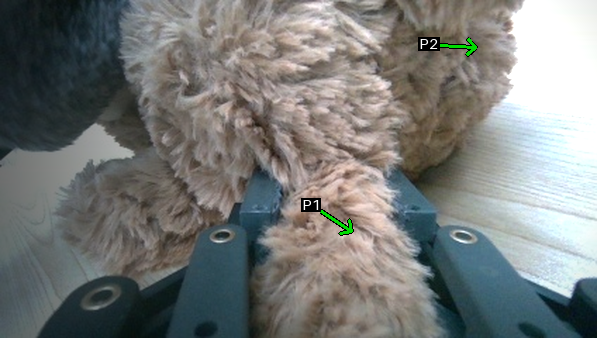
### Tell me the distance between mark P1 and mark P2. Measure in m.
0.063

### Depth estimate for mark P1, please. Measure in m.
0.069

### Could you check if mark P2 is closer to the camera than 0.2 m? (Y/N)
Y

